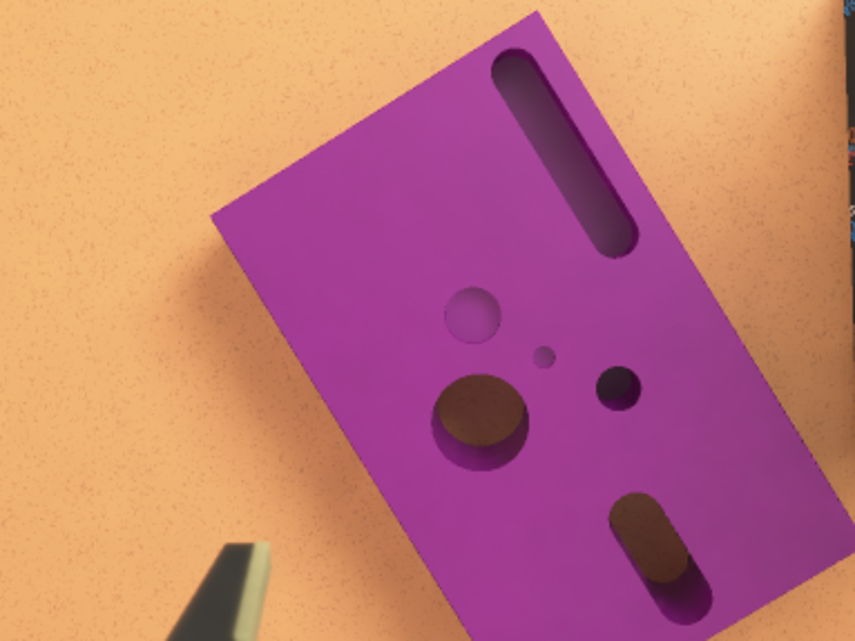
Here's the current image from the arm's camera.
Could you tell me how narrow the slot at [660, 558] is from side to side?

about 1.7 cm

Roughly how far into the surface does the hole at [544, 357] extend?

about 0.3 cm

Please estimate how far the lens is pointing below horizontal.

about 85 degrees

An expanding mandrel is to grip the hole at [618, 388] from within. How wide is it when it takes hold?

about 1.4 cm

